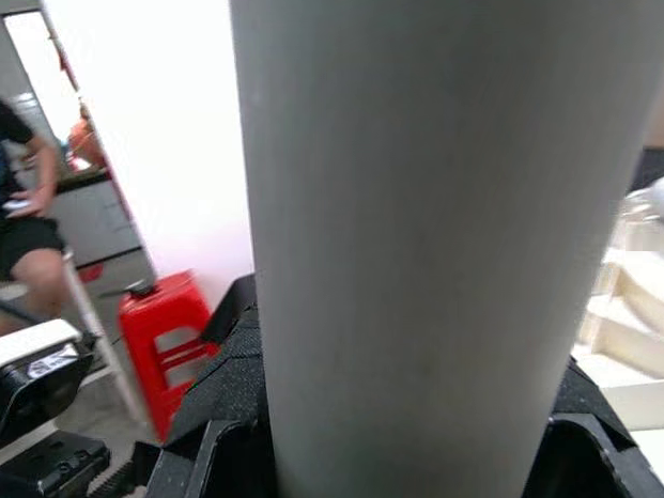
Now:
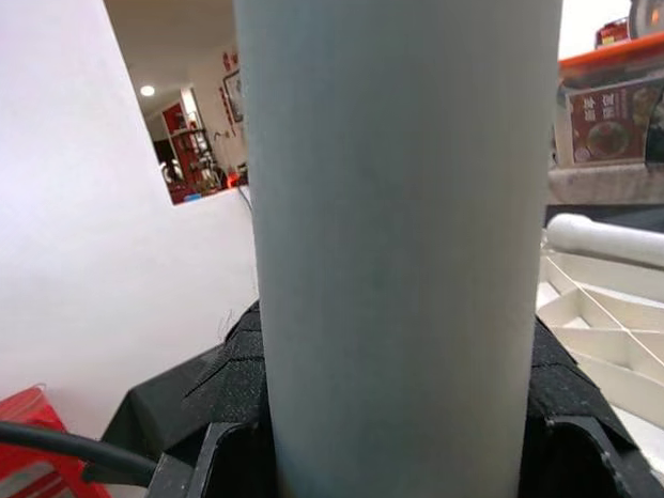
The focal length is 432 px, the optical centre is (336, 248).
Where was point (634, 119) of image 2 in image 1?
out of view
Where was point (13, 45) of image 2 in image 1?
out of view
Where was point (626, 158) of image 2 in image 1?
out of view
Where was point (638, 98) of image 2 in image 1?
out of view
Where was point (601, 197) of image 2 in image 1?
out of view
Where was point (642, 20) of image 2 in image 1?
out of view
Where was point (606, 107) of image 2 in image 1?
out of view
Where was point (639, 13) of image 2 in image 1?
out of view
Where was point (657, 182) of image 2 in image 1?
out of view
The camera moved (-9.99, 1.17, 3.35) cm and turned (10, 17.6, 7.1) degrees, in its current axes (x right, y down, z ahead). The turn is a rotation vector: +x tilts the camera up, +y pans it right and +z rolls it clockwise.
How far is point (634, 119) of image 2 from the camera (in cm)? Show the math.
Same point in image 1: out of view, so can't triangulate
Depth by eye ≈ 100.3 cm
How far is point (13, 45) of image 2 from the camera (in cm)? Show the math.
Same point in image 1: out of view, so can't triangulate
Depth by eye ≈ 80.9 cm
